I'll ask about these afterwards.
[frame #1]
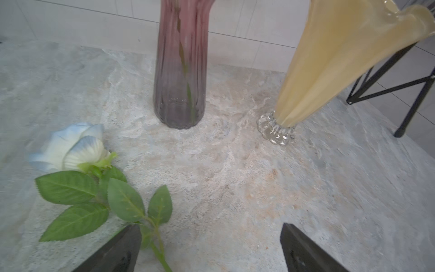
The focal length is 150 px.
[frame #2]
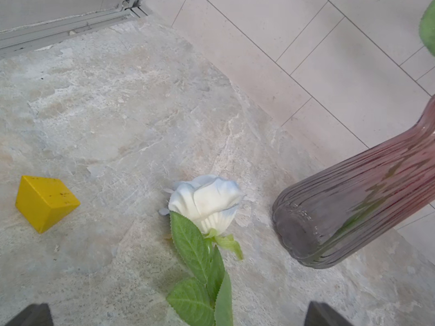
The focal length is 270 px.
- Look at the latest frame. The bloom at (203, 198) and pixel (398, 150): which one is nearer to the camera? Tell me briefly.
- The bloom at (203, 198), I think.
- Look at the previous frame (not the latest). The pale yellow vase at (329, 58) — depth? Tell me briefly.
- It's about 19.5 cm away.
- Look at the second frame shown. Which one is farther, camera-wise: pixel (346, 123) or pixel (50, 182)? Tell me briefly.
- Pixel (346, 123) sits farther back.
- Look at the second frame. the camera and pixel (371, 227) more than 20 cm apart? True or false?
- true
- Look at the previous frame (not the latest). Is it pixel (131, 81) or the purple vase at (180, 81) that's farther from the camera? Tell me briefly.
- The more distant is pixel (131, 81).
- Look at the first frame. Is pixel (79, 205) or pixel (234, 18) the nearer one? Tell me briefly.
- That would be pixel (79, 205).
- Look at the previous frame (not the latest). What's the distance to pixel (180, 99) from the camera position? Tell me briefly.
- Estimated at 25.8 cm.
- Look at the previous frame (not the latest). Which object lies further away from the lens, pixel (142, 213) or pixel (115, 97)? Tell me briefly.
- Pixel (115, 97), it's more distant.
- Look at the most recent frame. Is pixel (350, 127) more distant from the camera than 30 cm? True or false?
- true
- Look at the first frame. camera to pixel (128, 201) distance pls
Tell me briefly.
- 19.0 cm, roughly.
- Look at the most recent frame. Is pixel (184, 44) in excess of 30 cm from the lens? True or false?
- true
